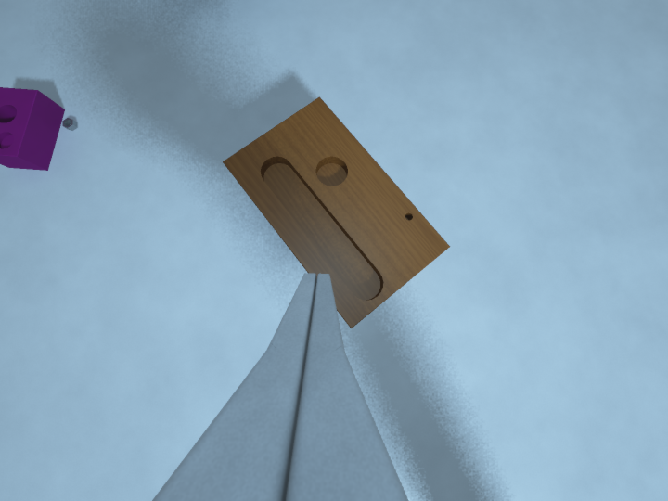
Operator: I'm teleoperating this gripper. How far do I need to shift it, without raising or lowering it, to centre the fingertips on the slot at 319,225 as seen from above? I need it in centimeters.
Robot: 4.2
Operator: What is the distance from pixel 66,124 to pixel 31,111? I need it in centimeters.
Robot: 2.4
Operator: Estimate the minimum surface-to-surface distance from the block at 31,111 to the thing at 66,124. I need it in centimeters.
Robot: 0.6
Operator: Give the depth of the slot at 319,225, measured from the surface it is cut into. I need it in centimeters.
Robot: 1.0
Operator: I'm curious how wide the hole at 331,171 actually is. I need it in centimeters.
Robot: 2.3
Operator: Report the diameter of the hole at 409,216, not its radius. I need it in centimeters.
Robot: 0.5
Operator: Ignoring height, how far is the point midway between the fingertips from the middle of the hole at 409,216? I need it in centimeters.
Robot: 7.8
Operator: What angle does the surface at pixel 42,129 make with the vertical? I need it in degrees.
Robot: 0
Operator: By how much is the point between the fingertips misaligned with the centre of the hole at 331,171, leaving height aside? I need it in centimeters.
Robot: 8.2
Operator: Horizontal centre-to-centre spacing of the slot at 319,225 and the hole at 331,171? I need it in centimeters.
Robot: 4.0
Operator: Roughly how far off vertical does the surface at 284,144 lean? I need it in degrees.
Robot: 90
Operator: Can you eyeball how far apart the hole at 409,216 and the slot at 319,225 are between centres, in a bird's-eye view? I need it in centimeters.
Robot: 6.2
